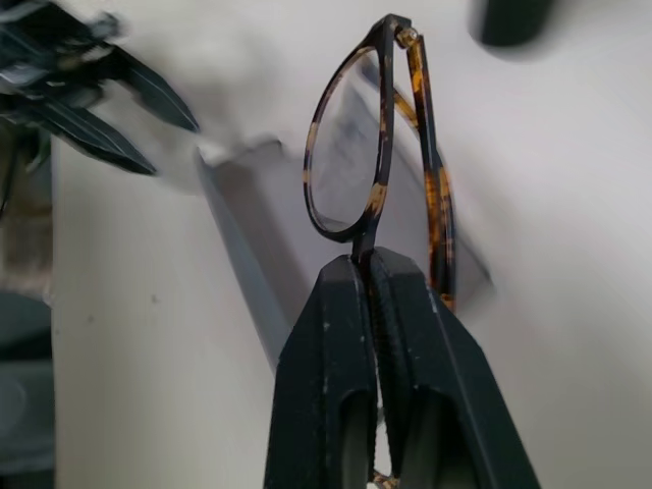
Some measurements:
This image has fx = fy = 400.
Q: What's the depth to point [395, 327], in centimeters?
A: I'd say 6.7 cm.
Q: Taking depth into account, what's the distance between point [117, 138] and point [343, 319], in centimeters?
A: It's about 21.1 cm.
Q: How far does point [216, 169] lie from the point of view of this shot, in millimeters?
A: 270 mm from the camera.
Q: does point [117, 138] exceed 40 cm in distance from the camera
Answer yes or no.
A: No
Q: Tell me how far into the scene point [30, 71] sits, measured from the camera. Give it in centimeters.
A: Around 21.5 cm.
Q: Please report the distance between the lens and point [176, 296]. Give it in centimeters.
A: Somewhere near 22.9 cm.
